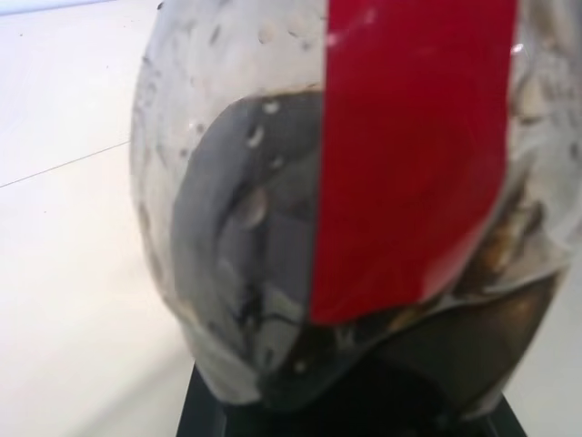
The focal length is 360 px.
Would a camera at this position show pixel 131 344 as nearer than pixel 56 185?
Yes

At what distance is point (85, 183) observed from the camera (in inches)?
9.00

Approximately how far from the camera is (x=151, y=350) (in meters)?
0.153

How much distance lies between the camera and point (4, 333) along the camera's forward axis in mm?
155

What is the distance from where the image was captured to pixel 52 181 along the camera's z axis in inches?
9.00

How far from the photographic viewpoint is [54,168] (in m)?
0.238

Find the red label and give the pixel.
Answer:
(414, 155)

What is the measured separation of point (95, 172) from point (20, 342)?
0.121 meters

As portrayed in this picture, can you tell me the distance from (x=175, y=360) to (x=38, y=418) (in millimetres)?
51

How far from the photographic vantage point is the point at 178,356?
15.2 cm

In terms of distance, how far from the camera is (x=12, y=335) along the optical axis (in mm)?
154

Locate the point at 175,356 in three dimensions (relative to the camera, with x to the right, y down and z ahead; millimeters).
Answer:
(-50, 58, 152)

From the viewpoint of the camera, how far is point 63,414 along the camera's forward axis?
0.440 feet

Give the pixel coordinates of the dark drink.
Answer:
(473,355)

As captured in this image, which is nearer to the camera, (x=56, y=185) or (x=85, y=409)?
(x=85, y=409)

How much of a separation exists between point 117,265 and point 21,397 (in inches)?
2.60

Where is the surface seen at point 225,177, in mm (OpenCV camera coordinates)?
(-37, -24, 201)
